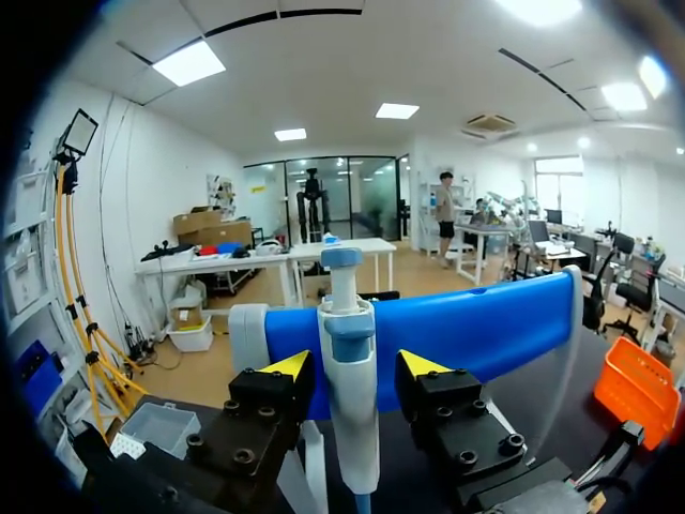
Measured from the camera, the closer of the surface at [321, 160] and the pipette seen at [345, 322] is the pipette seen at [345, 322].
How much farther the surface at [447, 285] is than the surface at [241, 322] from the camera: 9.0ft.
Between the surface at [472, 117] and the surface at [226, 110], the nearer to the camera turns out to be the surface at [226, 110].
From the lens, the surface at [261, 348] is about 0.3ft away.
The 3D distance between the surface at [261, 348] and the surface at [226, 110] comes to 11.9ft.
